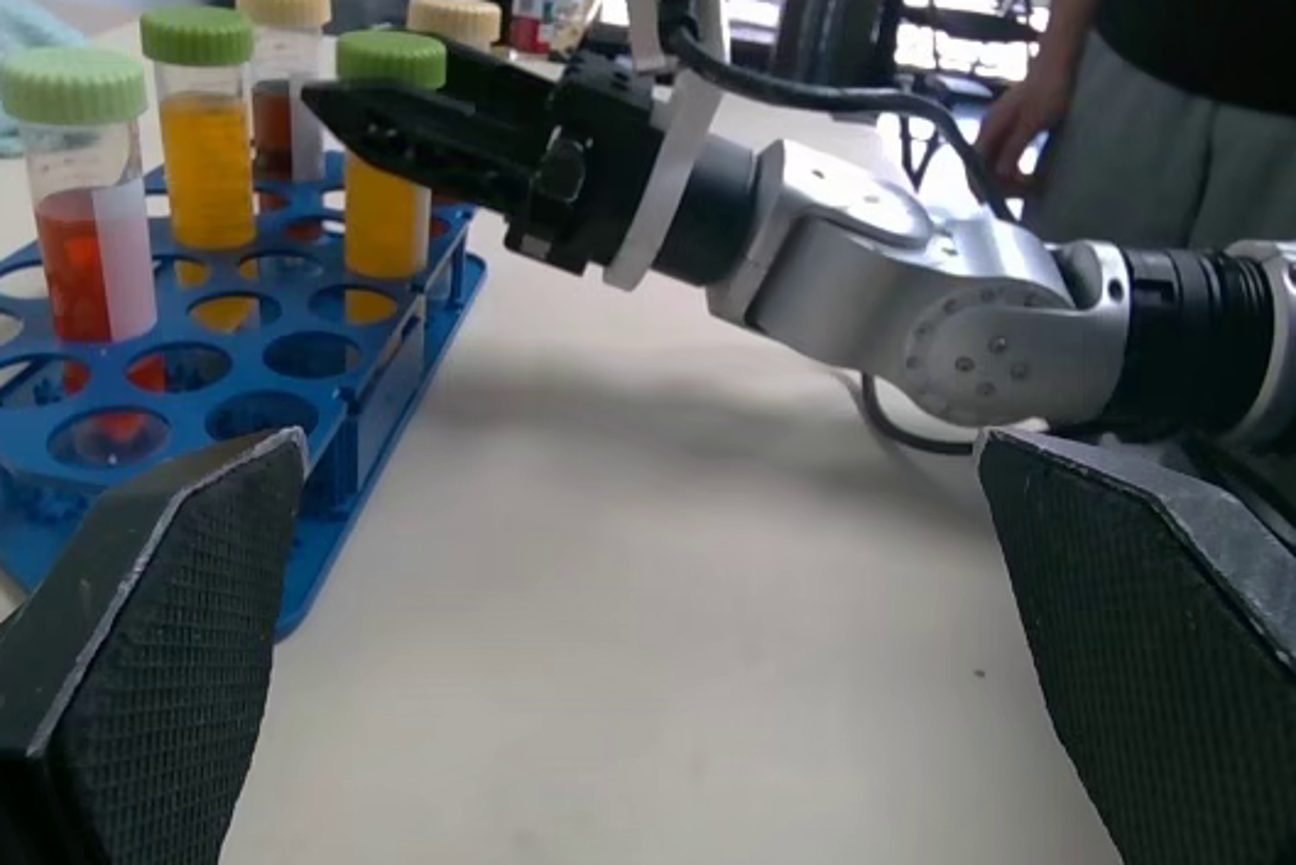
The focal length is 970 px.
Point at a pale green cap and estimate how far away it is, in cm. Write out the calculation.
Position in the image: (376, 55)
Edge pixels: (336, 52), (443, 62)
Size in the image = sqrt((443 - 336)**2 + (62 - 52)**2) = 107 px
Real size ~ 3.2 cm
Distance = focal length * real size / size in the image = 970 * 3.2 / 107 = 29.0 cm
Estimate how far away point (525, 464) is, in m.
0.315
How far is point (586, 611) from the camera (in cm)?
25.9
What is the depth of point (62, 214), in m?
0.251
